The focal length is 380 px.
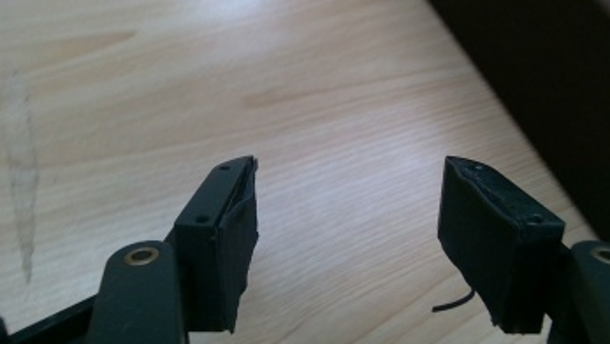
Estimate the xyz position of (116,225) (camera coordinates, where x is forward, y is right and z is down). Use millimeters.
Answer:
(144, -70, 20)

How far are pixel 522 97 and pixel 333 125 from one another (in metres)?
0.089

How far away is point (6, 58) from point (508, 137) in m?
0.230

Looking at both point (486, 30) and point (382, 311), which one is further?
point (486, 30)

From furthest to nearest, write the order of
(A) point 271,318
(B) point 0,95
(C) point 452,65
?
(C) point 452,65, (B) point 0,95, (A) point 271,318

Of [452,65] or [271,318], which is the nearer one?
[271,318]

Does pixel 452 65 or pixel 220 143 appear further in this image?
pixel 452 65

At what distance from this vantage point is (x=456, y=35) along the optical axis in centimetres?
19.8

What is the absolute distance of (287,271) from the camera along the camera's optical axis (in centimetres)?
14.3

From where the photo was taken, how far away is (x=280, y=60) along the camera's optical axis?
18.3 centimetres

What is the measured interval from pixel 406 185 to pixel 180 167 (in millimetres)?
95

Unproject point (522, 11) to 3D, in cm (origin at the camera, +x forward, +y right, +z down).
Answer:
(15.7, 9.3, -6.8)

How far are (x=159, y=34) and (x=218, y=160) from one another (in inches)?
2.90

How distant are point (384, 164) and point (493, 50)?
80 mm

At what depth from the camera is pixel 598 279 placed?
57 millimetres

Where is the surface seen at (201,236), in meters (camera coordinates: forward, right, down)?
(0.071, -0.019, 0.012)

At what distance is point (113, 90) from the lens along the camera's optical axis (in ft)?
0.549

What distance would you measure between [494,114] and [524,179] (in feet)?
0.114

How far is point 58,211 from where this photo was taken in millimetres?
144

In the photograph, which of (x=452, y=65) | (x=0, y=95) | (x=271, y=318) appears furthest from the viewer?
(x=452, y=65)

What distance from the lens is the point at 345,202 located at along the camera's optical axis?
0.515ft

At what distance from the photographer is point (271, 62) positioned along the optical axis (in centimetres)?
18.2

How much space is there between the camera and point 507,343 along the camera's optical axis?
141 millimetres
